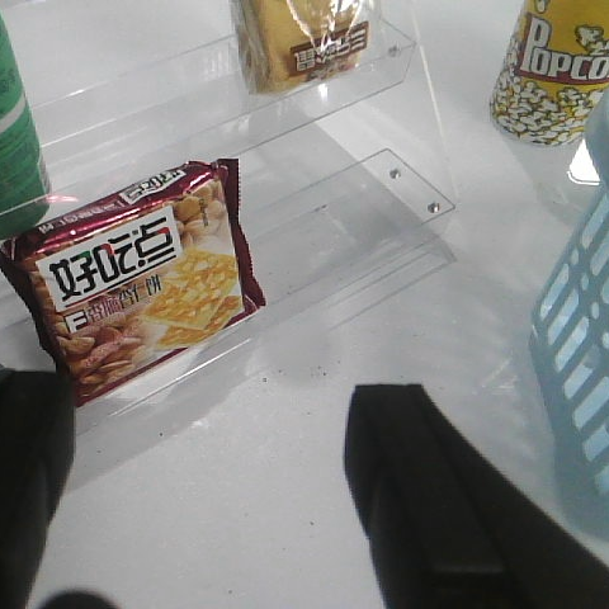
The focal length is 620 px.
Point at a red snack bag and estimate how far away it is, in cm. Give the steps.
Position in the image: (132, 278)
Endpoints: (36, 326), (238, 225)
Span in pixels = sqrt((238 - 36)^2 + (326 - 225)^2) = 226 px
Physical span: about 13.3 cm
Depth = focal length * physical span / span in pixels = 620 * 13.3 / 226 = 36.5 cm
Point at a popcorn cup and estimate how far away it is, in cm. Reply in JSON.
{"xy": [566, 47], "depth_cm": 47.8}
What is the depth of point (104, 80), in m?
0.609
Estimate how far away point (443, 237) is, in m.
0.494
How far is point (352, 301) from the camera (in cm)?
45.8
